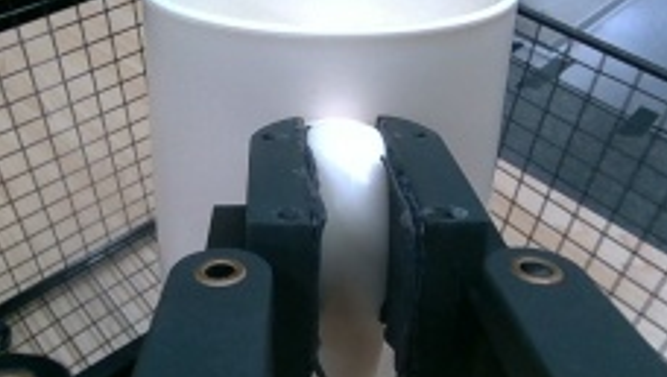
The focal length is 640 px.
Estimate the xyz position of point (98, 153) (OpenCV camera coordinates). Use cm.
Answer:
(-15.2, -2.3, 40.1)

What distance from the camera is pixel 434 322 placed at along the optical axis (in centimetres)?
7.8

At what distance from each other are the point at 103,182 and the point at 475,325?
0.34 metres

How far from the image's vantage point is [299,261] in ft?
0.25

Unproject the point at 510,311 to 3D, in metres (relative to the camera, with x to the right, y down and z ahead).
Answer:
(0.018, 0.012, 0.066)

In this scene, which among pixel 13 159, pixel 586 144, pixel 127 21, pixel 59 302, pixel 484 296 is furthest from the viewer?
pixel 586 144

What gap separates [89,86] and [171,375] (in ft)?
1.45

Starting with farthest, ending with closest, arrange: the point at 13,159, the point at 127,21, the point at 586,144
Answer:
the point at 586,144
the point at 127,21
the point at 13,159

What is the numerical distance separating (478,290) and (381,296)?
20mm

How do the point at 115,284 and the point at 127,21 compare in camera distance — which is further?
the point at 127,21

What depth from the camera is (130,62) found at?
1.564 ft

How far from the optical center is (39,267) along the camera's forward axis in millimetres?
331

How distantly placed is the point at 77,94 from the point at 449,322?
423 millimetres

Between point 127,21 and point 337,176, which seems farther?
point 127,21

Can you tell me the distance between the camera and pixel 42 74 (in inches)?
18.04

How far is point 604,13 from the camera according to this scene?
5.894 ft

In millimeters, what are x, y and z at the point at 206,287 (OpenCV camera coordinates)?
(-13, 10, 66)

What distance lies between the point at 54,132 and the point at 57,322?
15.3 centimetres

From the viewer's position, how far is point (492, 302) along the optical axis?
0.07 meters

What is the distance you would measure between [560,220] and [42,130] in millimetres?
335

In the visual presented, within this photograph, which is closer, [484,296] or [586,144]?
[484,296]

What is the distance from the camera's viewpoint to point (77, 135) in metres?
0.38

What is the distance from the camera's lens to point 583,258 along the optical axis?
0.37 meters
